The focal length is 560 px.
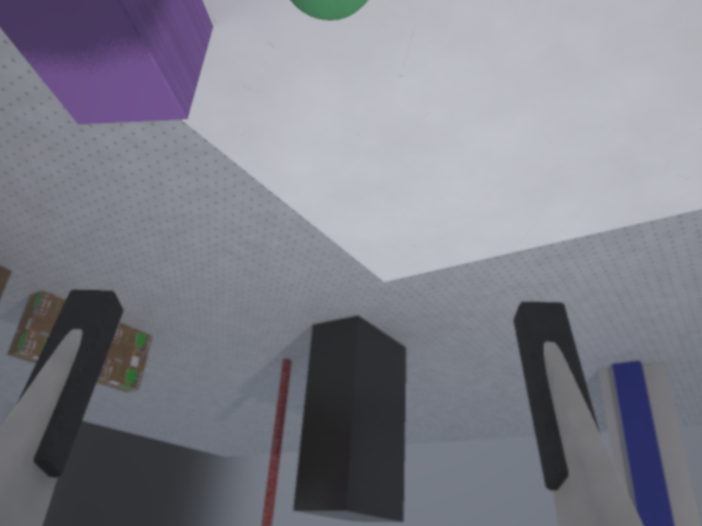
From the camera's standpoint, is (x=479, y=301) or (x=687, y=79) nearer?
(x=687, y=79)

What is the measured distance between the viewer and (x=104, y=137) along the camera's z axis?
150.3 cm

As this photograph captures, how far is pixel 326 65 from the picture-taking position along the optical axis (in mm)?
307

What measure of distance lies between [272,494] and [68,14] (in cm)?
277.8

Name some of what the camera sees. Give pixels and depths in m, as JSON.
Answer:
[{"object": "block", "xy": [103, 30], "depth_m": 0.216}]

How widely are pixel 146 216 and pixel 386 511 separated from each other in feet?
4.897

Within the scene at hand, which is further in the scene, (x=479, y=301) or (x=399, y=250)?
(x=479, y=301)

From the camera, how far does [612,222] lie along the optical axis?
16.61 inches

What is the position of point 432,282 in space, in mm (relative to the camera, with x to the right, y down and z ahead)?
(312, 75, 2130)

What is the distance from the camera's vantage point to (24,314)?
2.413m

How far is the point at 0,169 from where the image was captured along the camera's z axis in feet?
5.461

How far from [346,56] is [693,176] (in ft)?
0.815

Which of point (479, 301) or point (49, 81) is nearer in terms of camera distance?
point (49, 81)

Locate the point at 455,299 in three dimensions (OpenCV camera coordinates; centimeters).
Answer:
(42.5, 14.9, 225.1)

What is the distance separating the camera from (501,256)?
6.311ft

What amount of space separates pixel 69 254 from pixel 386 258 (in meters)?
1.950

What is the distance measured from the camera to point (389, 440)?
242.9 cm

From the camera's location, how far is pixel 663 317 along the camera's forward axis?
7.450 feet
